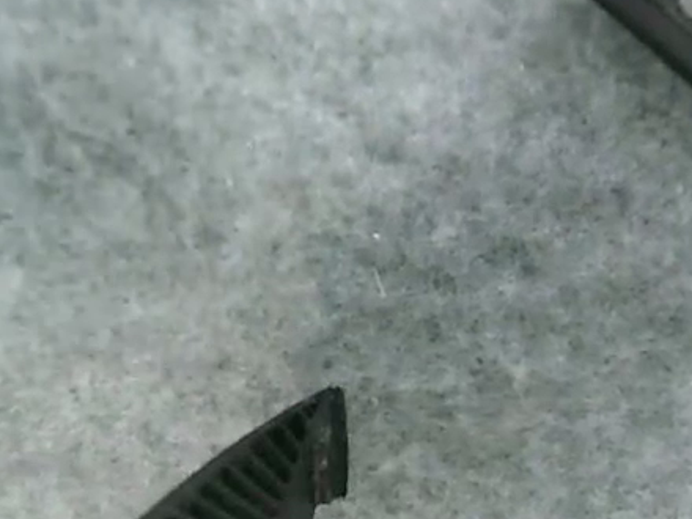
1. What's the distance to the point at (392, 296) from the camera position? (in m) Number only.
0.122
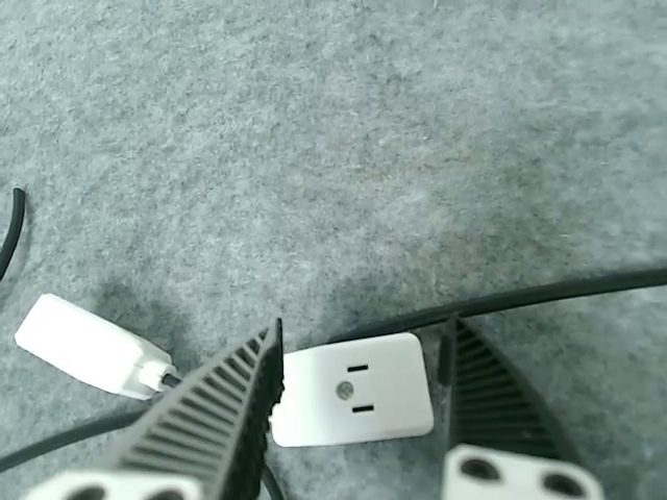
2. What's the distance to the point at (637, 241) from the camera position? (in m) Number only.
0.157
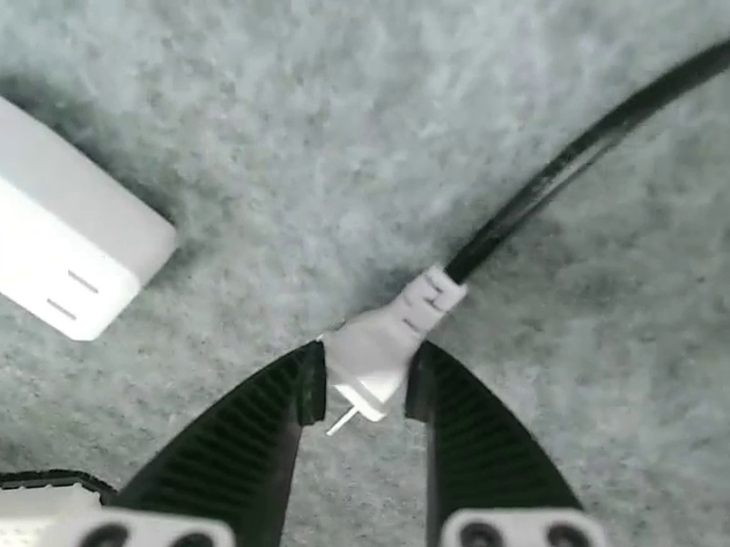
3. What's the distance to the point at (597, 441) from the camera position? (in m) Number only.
0.133
